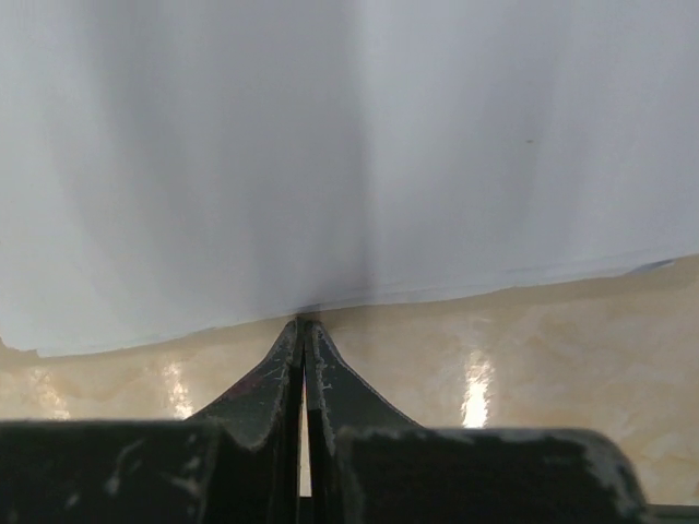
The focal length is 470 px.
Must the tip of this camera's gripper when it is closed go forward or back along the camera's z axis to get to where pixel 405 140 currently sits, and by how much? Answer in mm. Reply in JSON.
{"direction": "back", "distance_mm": 21}

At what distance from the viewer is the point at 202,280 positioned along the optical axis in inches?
5.89

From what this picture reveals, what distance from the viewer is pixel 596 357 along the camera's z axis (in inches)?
6.48

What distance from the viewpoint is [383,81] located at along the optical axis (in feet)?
0.396

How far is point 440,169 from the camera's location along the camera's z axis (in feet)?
0.433

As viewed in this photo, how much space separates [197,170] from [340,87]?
46 millimetres

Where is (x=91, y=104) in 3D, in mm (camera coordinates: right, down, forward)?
(-70, -43, 123)

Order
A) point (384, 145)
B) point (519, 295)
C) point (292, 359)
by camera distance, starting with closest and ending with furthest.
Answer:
point (292, 359), point (384, 145), point (519, 295)

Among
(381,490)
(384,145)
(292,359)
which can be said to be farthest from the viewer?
(384,145)

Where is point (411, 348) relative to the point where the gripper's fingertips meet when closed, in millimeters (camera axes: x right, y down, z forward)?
(36, 13, 14)

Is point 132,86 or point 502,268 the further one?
point 502,268

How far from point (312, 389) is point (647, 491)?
0.584 feet

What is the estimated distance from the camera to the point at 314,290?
0.151m

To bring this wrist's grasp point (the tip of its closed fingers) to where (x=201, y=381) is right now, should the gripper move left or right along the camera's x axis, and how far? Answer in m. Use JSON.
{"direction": "left", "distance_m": 0.040}

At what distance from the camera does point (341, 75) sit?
12.0cm

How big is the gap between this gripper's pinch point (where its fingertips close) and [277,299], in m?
0.011

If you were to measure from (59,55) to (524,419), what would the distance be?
18.9cm

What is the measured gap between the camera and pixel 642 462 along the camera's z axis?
0.619 feet

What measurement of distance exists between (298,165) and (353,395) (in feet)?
0.228

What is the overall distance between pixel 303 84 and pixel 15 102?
0.262 ft

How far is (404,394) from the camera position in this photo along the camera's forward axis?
0.566ft

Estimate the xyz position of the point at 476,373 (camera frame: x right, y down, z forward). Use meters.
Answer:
(0.044, 0.038, 0.168)

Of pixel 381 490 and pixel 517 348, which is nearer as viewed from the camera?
pixel 381 490

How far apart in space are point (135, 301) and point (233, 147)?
65 millimetres

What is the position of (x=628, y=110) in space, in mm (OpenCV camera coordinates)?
(71, -39, 125)

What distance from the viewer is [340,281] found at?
150 mm

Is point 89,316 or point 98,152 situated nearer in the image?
point 98,152
